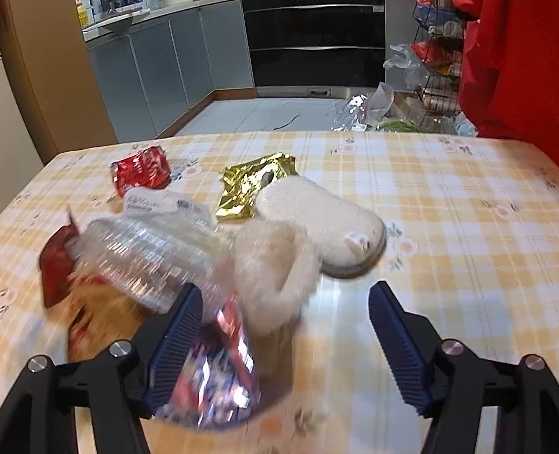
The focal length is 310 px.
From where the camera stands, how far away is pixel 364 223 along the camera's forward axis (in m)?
0.322

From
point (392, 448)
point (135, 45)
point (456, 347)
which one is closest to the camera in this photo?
point (456, 347)

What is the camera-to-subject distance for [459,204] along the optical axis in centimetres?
35.8

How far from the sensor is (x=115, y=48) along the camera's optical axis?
111.9 centimetres

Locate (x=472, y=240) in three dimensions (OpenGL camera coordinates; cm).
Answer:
(22.9, -1.9, -31.1)

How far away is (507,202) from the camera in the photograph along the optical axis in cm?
34.5

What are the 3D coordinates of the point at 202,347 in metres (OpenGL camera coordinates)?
(-0.058, -0.092, -0.214)

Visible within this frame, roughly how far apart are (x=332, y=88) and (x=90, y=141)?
1.522 metres

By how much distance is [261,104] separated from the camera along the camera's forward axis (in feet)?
6.418

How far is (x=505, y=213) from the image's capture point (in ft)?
1.090

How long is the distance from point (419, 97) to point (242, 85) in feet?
4.224

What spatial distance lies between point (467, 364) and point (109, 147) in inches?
30.03

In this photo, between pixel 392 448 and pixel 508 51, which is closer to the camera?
pixel 392 448

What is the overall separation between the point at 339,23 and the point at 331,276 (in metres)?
1.809

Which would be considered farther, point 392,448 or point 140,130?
point 140,130

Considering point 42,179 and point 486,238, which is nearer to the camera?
point 486,238

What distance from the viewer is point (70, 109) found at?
0.916 m

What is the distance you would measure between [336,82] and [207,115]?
0.903 metres

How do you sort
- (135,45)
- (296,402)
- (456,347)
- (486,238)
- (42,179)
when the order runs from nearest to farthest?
(456,347) < (296,402) < (486,238) < (42,179) < (135,45)

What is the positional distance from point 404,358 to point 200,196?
39.7cm

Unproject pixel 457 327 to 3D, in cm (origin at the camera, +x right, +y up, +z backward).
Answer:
(16.5, -9.6, -24.1)

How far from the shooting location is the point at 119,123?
1.286m

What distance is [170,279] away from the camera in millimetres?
169
